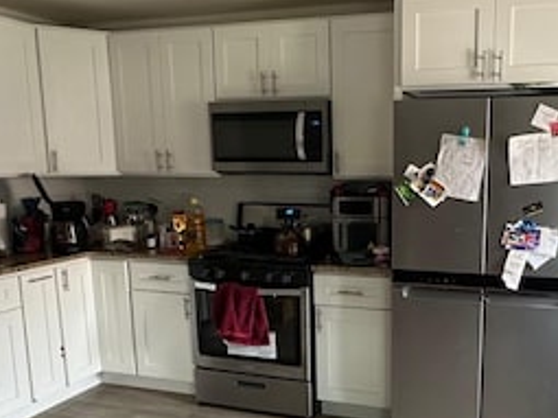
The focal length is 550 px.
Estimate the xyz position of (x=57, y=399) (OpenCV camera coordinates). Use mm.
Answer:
(-1342, 1219, 3716)

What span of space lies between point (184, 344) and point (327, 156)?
59.6 inches

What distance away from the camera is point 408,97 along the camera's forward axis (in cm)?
284

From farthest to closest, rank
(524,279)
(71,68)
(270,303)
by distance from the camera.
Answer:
(71,68) > (270,303) > (524,279)

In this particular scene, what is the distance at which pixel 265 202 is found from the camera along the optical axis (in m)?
3.91

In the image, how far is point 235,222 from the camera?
4.03 m

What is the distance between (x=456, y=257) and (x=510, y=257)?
10.6 inches

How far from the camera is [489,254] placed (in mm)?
2538

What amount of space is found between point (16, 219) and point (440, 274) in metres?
2.87

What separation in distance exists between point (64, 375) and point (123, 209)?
4.08ft

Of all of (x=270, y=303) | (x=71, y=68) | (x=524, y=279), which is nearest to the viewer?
(x=524, y=279)

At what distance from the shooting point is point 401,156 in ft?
8.80

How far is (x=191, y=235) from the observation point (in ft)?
13.0

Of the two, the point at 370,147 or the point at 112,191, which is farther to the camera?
the point at 112,191

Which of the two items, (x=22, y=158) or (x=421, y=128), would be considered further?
(x=22, y=158)

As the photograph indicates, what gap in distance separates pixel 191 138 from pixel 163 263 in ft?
2.76

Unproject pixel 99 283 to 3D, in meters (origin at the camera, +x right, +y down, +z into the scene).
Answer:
(-1.13, 0.51, 3.88)

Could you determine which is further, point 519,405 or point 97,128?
point 97,128

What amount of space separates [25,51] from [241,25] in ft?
4.31

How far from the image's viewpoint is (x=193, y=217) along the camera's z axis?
3986 millimetres

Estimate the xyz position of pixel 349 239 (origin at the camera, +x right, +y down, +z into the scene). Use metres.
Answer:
(0.44, 0.19, 3.21)

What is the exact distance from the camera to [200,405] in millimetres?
3539

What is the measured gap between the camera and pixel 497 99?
247cm
